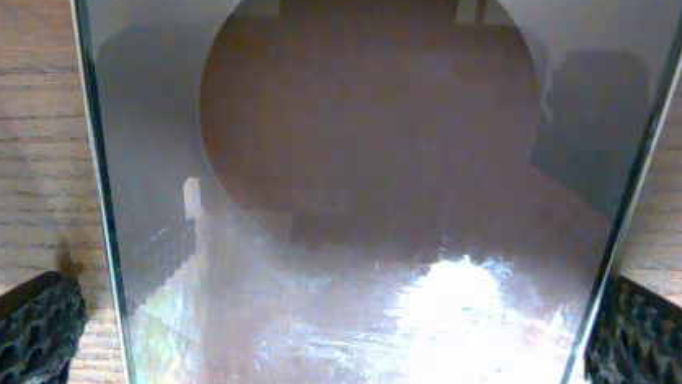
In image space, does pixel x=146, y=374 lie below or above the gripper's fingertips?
In the photo, pixel x=146, y=374 is below the gripper's fingertips.

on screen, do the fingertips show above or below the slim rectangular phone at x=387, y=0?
In the photo, the fingertips are below the slim rectangular phone at x=387, y=0.

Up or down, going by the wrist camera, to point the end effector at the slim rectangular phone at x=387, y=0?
To aim directly at the slim rectangular phone at x=387, y=0, the end effector must shift, in its own camera frame, up.

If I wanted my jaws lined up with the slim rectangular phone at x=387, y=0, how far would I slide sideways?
The lateral move that lines the hand up with the slim rectangular phone at x=387, y=0 is 0.7 cm right.

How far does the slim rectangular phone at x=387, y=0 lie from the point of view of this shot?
The distance between the lens and the slim rectangular phone at x=387, y=0 is 6.5 cm.

